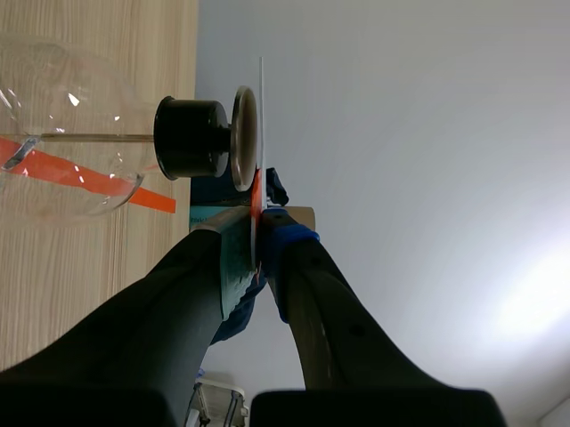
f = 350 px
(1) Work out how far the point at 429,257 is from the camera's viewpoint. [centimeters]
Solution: Its depth is about 143.2 cm.
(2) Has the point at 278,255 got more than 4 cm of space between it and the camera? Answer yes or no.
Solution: Yes
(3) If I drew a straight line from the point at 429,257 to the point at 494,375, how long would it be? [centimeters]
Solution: 115.5 cm
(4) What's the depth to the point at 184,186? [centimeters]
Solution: I'd estimate 52.0 cm.
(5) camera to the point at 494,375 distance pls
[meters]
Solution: Approximately 2.017 m.
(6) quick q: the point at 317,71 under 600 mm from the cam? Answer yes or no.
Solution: No
